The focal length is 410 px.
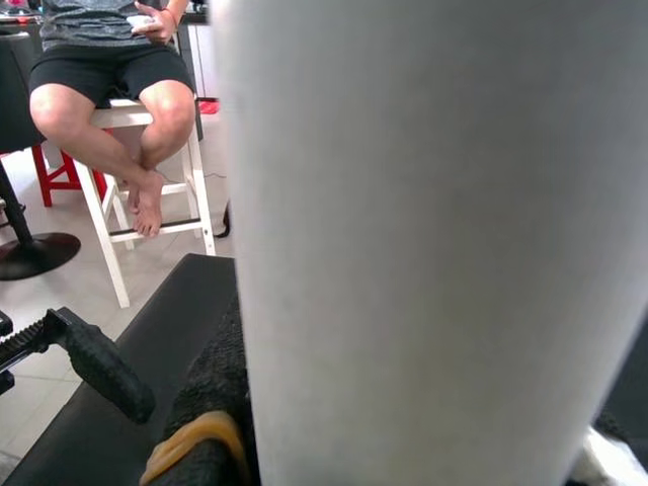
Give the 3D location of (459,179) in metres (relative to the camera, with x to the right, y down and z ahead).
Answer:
(0.014, -0.006, 0.042)

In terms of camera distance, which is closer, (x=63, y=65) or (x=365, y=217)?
(x=365, y=217)

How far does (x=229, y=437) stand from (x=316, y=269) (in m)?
0.032

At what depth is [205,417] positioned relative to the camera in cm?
6.2

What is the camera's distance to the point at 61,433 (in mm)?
226

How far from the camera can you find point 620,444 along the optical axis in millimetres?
63

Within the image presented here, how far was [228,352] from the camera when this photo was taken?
68mm

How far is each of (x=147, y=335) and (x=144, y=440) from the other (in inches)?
3.49

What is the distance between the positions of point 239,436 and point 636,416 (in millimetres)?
278

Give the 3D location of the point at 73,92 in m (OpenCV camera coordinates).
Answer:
(-0.619, -0.364, 1.008)

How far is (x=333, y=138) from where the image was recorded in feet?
0.143

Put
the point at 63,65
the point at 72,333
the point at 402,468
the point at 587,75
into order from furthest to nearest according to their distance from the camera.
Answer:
the point at 63,65 > the point at 72,333 > the point at 402,468 > the point at 587,75

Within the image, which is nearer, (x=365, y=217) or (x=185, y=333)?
(x=365, y=217)

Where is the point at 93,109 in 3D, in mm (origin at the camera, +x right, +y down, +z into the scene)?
(-615, -347, 1089)

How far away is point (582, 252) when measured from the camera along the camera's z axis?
0.044 m

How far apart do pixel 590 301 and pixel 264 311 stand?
0.040m

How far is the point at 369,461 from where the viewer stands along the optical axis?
61 millimetres

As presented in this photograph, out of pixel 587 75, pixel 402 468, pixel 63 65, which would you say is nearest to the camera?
pixel 587 75

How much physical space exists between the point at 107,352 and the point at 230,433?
8.55 inches

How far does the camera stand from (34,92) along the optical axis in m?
0.981

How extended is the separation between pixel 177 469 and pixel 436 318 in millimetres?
42

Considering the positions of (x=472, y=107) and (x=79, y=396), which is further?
(x=79, y=396)

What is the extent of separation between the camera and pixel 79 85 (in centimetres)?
104.1
